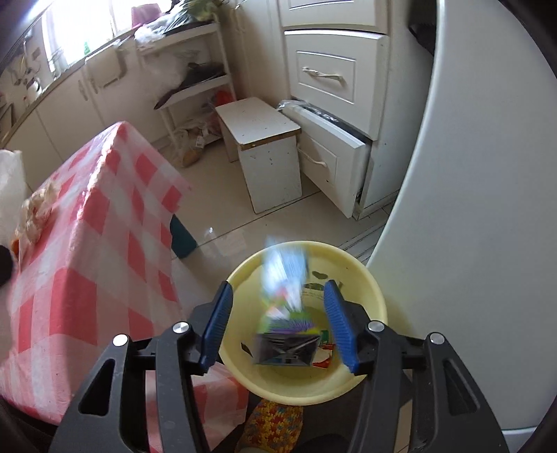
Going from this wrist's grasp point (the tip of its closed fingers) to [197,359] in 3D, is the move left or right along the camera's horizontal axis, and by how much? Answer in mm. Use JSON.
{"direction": "left", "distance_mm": 29}

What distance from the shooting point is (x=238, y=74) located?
0.76 metres

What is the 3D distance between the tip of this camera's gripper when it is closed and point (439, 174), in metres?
0.16

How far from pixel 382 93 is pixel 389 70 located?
4.8 cm

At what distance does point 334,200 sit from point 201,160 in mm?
657

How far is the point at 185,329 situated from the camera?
7.1 centimetres

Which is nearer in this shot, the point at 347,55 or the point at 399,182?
the point at 347,55

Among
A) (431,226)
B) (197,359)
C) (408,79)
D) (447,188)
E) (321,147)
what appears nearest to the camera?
(197,359)

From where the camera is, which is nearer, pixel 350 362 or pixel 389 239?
pixel 350 362

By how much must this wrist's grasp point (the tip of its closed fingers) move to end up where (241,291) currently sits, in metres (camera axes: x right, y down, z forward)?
(-0.054, 0.045, 0.163)

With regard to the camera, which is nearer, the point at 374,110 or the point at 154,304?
the point at 154,304

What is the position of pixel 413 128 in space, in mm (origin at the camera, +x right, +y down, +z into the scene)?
(304, -239, 372)

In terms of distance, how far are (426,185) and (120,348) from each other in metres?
0.23

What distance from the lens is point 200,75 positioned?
69.9 cm

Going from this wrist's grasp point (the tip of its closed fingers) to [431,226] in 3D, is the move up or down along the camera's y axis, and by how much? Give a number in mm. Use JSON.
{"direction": "up", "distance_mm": 43}

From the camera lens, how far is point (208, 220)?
2.222 ft

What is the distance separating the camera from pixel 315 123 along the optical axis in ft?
1.46

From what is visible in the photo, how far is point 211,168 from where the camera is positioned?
0.85m

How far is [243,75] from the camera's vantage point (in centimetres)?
72.7

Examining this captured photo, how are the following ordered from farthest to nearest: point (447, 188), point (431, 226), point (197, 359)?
1. point (431, 226)
2. point (447, 188)
3. point (197, 359)

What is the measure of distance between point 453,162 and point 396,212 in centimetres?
9.5

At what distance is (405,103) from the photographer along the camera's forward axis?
30.6cm

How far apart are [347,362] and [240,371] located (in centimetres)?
18.7

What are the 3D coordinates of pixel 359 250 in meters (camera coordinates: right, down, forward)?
(0.219, 0.044, 0.560)

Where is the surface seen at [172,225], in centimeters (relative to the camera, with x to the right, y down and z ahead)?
(-27.2, -2.2, 50.2)

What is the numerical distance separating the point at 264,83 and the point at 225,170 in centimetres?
37.8

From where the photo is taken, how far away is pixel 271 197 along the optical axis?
644 mm
